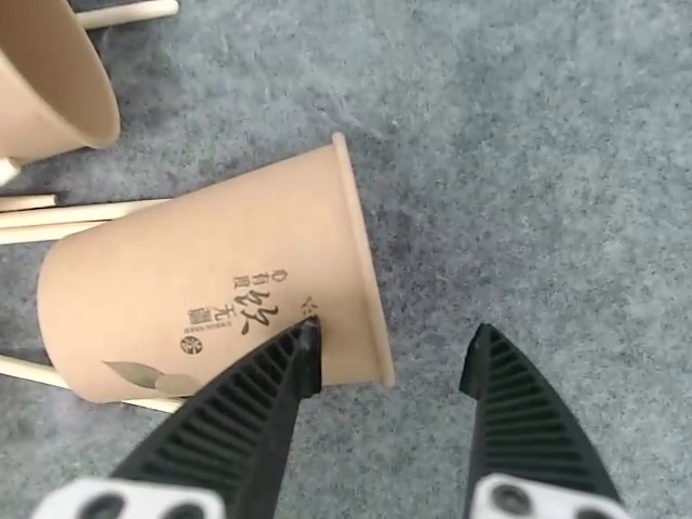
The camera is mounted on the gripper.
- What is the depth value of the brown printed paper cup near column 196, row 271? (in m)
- Estimated at 0.132 m.
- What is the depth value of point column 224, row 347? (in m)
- Estimated at 0.135 m.
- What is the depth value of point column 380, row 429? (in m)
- Estimated at 0.175 m.
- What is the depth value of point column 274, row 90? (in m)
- Estimated at 0.179 m.
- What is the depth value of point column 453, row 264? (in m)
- Estimated at 0.180 m.
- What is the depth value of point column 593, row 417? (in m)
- Estimated at 0.180 m.
